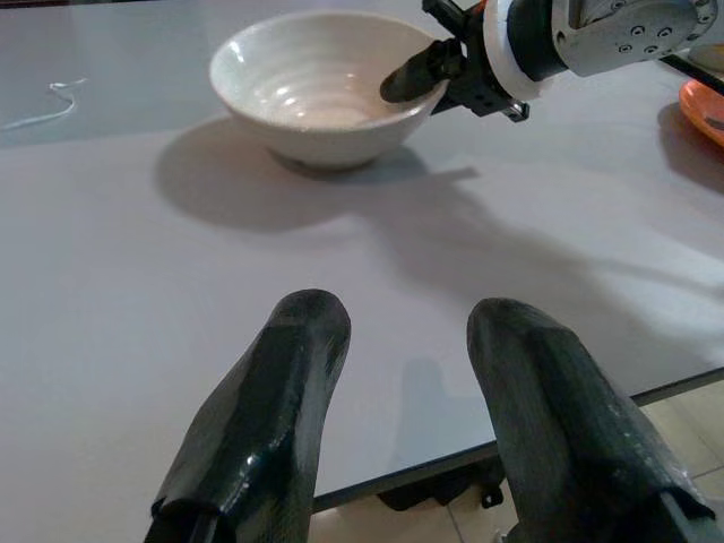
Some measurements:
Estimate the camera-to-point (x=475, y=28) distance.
0.265 metres

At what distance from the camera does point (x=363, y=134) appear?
0.281 metres

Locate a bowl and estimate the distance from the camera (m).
(x=328, y=97), 0.368 metres

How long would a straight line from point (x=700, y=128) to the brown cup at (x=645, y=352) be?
The camera can't see the brown cup from here.

